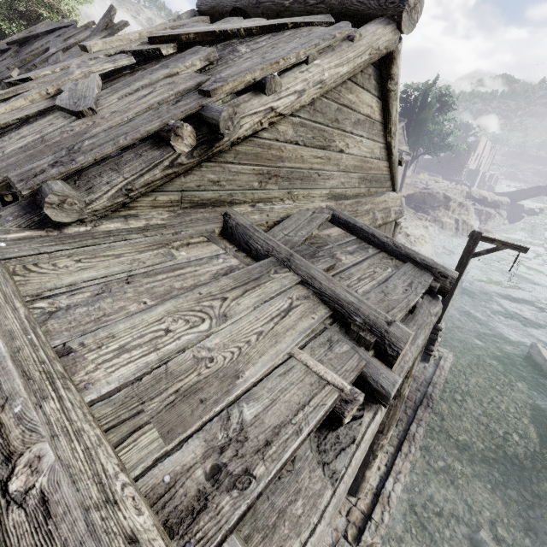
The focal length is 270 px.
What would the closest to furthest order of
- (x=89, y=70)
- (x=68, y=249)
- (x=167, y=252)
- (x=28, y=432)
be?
(x=28, y=432), (x=68, y=249), (x=167, y=252), (x=89, y=70)

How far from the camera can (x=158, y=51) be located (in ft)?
12.1

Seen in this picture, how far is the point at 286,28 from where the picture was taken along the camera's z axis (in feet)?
12.3

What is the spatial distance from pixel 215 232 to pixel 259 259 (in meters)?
0.63

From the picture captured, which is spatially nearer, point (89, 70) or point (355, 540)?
point (89, 70)

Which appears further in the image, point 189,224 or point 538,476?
point 538,476

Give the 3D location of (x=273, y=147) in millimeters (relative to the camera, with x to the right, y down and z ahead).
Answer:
(-5, -1533, 3326)

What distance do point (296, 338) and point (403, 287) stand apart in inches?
76.1

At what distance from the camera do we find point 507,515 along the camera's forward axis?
23.2 ft

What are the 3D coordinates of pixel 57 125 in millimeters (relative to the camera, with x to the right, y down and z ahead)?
(-1922, -1321, 2436)

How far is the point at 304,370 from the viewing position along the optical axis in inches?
74.1

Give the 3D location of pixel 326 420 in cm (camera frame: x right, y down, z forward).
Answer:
(37, 105, 195)

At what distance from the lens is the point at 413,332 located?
89.1 inches

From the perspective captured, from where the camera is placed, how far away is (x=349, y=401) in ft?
5.87

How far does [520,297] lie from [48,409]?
2505 cm

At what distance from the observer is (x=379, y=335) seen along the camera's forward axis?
228 cm

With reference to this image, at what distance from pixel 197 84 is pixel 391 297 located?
2967 millimetres

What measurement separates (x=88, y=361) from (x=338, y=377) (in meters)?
1.54

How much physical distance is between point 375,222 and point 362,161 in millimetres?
1871

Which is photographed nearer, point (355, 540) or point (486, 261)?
point (355, 540)

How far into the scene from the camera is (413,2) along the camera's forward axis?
11.3ft

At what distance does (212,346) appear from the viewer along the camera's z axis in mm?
1741

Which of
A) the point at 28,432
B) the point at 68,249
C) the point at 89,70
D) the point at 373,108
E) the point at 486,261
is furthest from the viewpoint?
the point at 486,261
